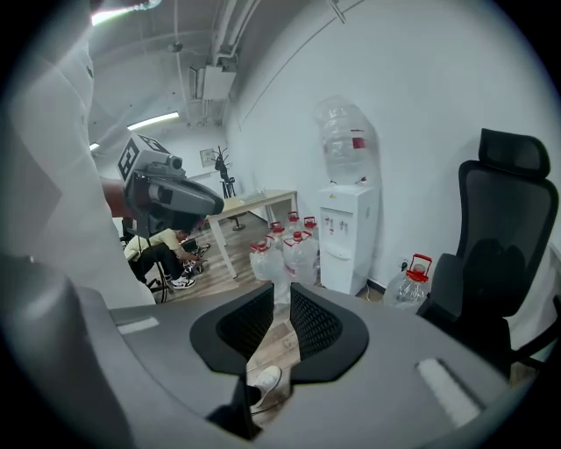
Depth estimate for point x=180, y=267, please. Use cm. 133.7 centimeters
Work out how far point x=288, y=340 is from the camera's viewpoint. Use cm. 69.9 centimeters
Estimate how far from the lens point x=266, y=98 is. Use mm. 1380 millimeters
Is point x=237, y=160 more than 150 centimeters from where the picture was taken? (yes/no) yes
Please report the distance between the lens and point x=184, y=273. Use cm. 144.7 centimeters
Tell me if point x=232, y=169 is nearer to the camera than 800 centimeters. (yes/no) yes
